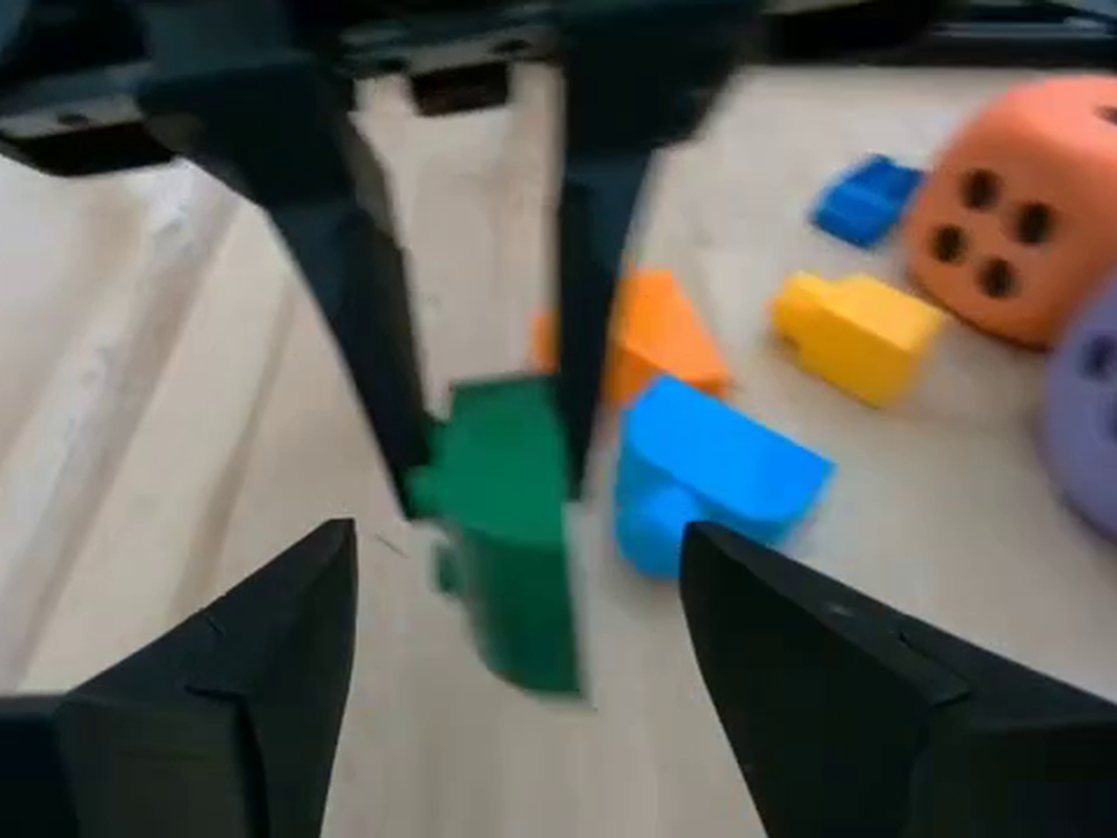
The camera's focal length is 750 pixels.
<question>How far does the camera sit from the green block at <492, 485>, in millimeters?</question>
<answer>113 millimeters</answer>
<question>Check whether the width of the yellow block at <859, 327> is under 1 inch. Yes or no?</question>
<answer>no</answer>
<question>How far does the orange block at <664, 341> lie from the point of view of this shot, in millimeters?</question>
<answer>273 millimeters</answer>
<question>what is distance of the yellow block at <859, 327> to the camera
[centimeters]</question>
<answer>27.5 centimeters</answer>
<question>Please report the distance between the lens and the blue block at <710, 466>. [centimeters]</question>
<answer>23.0 centimeters</answer>
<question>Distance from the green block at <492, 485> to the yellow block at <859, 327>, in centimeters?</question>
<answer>22.1 centimeters</answer>
